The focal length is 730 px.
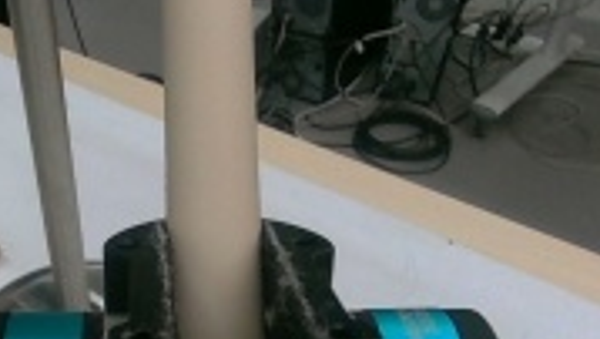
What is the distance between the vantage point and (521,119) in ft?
6.41

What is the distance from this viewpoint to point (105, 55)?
2.13 metres

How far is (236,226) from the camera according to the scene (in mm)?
99

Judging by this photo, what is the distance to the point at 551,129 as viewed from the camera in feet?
6.31

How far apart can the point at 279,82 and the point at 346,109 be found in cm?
18.5

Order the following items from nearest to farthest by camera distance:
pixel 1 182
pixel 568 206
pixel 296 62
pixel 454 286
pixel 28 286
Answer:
pixel 28 286
pixel 454 286
pixel 1 182
pixel 568 206
pixel 296 62

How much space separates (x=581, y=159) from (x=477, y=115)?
0.24 metres

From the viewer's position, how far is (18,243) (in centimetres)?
49.0

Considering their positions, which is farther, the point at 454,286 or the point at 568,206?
the point at 568,206

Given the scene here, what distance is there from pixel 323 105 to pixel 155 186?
1393 mm

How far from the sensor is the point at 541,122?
1948mm

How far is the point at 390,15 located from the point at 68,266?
5.303ft

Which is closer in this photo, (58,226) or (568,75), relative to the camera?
(58,226)

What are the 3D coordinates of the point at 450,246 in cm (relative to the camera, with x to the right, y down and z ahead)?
(10.0, 5.4, 53.1)

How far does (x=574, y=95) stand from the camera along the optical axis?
2.07 meters

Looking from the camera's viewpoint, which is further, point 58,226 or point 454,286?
point 454,286

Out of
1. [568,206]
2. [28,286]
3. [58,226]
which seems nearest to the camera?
[58,226]

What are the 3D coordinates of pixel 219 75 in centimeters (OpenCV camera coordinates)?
(-1.2, -1.3, 10.5)

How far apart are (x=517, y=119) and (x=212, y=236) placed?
1929 millimetres

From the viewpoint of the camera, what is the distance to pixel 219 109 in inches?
4.07

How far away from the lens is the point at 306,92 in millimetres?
1936

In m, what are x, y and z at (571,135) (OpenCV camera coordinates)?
(0.618, -0.070, 1.909)

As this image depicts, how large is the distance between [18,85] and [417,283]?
41.3cm
